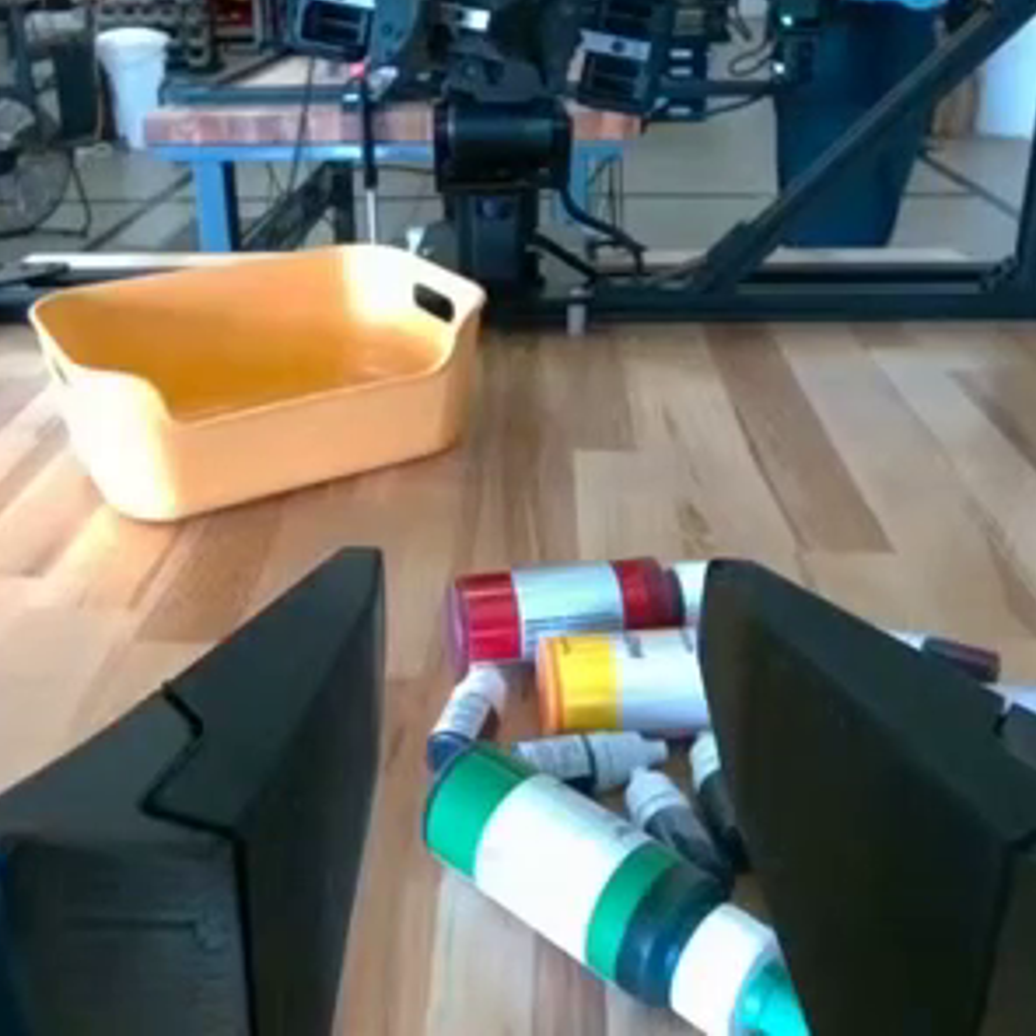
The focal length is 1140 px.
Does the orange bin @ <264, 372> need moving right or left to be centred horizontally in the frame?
Right.
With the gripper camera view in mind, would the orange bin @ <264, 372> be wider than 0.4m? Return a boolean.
False
